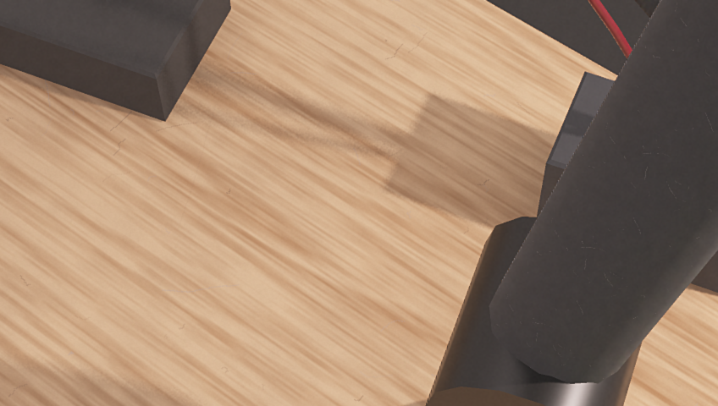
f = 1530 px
(1) Estimate depth: point x=219, y=7. Report lengths in inches. A rough figure will do.
Solution: 37 inches
(2) From this vantage point, how far off is point x=419, y=101 in inches? A rough figure will do.
Solution: 37 inches
(3) What's the distance from my viewpoint to point x=158, y=252 in inches? A rough figure will do.
Solution: 35 inches
(4) Using depth, how far is point x=173, y=85 from point x=591, y=93 in inches? A rough figure will do.
Solution: 10 inches
(5) How far is point x=219, y=7 to point x=158, y=252 in inches? A rough figure will do.
Solution: 7 inches
(6) Are the camera and point x=591, y=93 separated by more than 50 inches? Answer yes or no.
Solution: no
